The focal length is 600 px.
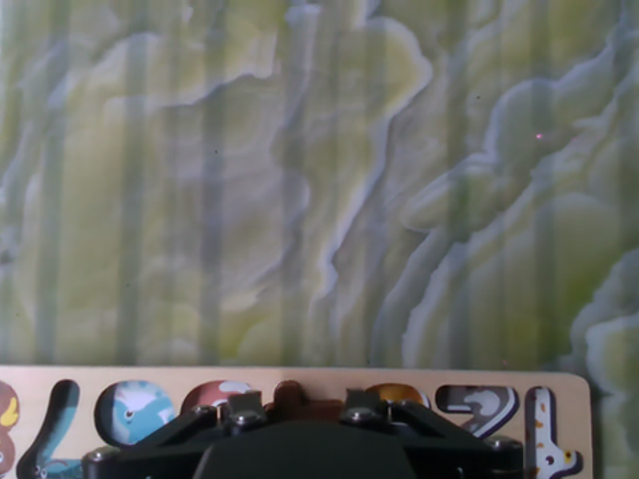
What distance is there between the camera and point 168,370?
28.8 cm

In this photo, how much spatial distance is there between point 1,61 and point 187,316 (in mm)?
162

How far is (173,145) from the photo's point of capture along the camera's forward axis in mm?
302

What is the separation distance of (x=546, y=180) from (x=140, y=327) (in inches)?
8.31

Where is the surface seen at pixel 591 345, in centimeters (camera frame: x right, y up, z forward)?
(12.9, -5.0, 28.9)

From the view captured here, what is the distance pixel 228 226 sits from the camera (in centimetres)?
29.8

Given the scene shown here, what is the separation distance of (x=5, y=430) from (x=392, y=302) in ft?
0.64

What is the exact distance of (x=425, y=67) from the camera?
0.30 m

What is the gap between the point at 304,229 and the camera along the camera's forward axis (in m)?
0.30

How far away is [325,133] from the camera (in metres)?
0.30

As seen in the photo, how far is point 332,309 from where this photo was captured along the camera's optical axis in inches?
11.53

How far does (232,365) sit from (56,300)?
93 mm

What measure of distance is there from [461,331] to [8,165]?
240 millimetres

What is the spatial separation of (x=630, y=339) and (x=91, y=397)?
25.7 centimetres

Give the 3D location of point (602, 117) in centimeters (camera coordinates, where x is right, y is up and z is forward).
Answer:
(13.8, 5.9, 29.5)

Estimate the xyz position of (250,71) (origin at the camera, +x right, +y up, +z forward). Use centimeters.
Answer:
(-3.5, 8.5, 30.2)

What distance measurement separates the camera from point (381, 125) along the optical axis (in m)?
0.30

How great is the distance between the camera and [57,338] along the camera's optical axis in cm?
29.7
